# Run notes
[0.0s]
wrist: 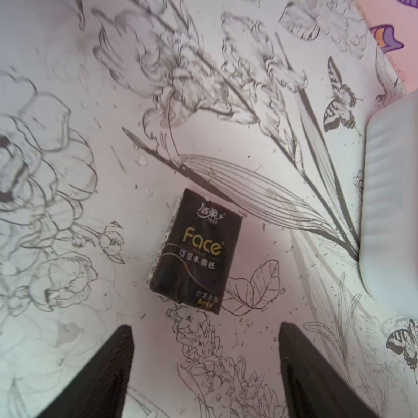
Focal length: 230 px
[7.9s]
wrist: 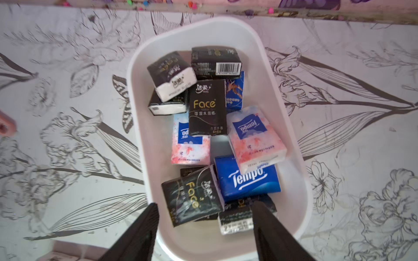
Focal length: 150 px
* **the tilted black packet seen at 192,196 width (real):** 6.3 cm
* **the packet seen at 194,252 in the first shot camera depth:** 14.4 cm
